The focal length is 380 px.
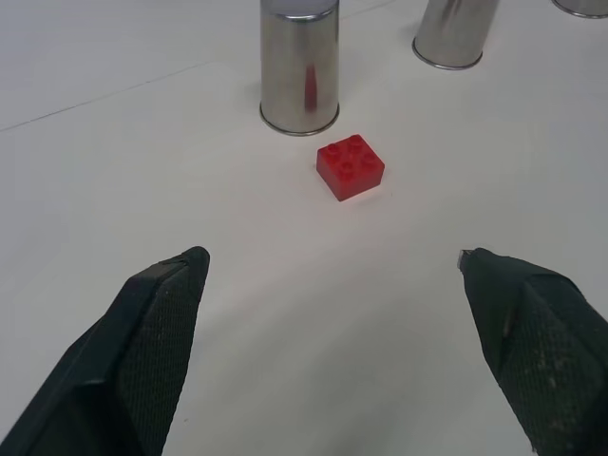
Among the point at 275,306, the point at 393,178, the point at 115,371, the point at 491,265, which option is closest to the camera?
the point at 115,371

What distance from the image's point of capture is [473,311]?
0.094 m

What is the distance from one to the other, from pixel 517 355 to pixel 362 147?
192 mm

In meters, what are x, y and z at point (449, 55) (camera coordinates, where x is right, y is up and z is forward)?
(0.123, 0.148, 0.315)

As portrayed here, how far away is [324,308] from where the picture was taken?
0.653 feet

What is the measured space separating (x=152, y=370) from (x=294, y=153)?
0.221 metres

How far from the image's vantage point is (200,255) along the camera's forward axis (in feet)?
0.319

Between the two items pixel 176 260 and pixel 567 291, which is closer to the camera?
pixel 567 291

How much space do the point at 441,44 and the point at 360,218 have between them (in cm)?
18.1

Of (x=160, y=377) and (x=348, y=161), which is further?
(x=348, y=161)

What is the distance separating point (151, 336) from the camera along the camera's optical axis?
66mm

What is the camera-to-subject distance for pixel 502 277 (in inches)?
3.10

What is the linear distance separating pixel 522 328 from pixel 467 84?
0.968 ft

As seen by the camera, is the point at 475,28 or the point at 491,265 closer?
the point at 491,265

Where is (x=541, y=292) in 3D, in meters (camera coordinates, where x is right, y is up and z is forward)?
(0.044, -0.012, 0.068)

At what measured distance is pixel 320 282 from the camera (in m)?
0.212

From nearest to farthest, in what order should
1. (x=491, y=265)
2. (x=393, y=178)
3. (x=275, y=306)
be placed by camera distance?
1. (x=491, y=265)
2. (x=275, y=306)
3. (x=393, y=178)

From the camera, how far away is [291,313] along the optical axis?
7.74 inches

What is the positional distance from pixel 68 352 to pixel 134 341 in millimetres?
11

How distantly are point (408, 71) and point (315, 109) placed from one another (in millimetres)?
111

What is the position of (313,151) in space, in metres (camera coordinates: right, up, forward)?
(0.007, 0.057, 0.272)

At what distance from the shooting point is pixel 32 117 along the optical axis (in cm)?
28.9

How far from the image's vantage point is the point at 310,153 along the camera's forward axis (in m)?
0.272
